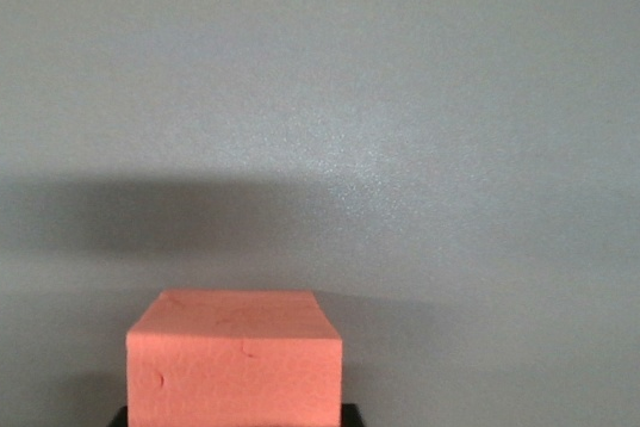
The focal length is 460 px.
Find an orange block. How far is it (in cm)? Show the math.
Position in the image: (235, 371)
Edge pixels: (129, 411), (339, 411)
Size in pixels = 339 - 129 = 210 px
Actual size: about 5.8 cm
Distance from the camera = focal length * actual size / size in pixels = 460 * 5.8 / 210 = 12.7 cm
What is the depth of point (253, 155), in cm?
18.0
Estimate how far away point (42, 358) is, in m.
0.19
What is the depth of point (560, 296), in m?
0.19
